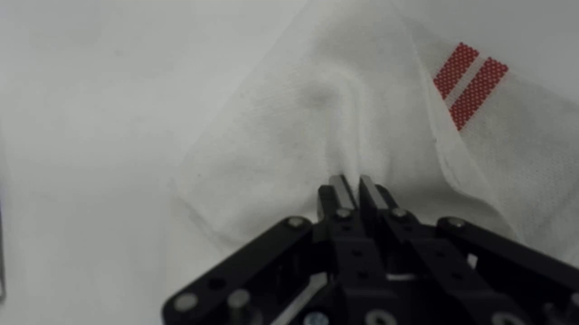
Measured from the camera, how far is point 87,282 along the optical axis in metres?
0.234

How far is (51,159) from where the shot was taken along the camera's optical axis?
9.93 inches

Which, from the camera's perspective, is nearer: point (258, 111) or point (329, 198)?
point (329, 198)

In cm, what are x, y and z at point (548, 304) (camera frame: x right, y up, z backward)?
(7.6, -4.2, -9.8)

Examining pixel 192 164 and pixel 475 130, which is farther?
pixel 192 164

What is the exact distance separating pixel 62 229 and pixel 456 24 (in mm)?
288

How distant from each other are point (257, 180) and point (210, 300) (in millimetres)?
105

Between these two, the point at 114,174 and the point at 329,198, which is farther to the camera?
the point at 114,174

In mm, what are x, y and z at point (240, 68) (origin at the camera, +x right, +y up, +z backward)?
(-31, 59, -204)

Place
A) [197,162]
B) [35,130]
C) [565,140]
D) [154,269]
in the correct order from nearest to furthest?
[565,140], [197,162], [154,269], [35,130]

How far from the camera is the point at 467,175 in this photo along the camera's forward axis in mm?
157

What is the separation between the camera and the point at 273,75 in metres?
0.178

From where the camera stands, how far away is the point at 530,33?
155 mm

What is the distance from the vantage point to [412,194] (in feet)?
0.546

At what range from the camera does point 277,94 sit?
17.7cm

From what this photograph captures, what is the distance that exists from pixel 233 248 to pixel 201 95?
0.098 metres

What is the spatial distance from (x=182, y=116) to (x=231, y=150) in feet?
0.178

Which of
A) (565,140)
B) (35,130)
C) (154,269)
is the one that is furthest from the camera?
(35,130)

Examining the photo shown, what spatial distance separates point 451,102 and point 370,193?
6.2 centimetres

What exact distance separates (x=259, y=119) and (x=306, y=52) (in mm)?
43

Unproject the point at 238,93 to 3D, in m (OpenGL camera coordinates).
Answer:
(-0.029, 0.039, -0.184)

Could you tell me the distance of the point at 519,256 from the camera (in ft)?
0.347

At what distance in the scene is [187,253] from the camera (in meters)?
0.209
